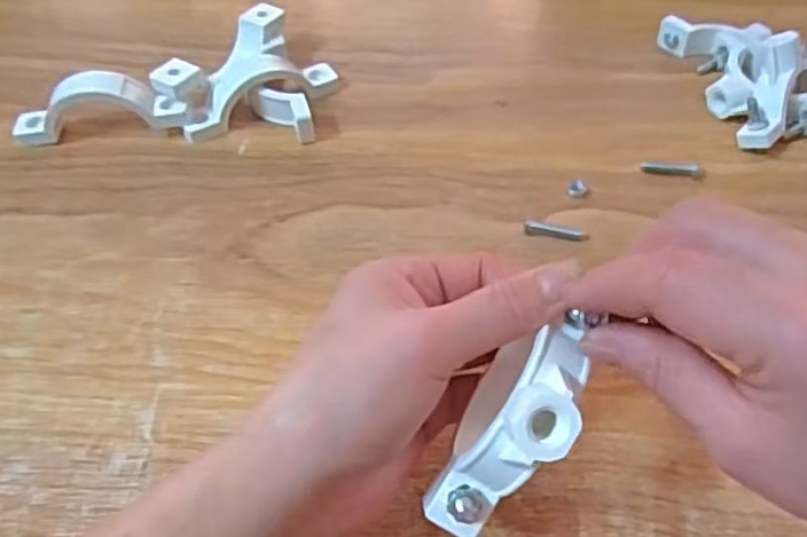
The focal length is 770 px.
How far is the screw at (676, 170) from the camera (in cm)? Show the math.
Edge pixels: (640, 167), (704, 171)
Real size ≈ 3.3 cm
Size in the image = √((704 - 640)² + (171 - 167)²) = 64 px
Depth = focal length × real size / size in the image = 770 × 3.3 / 64 = 39.7 cm
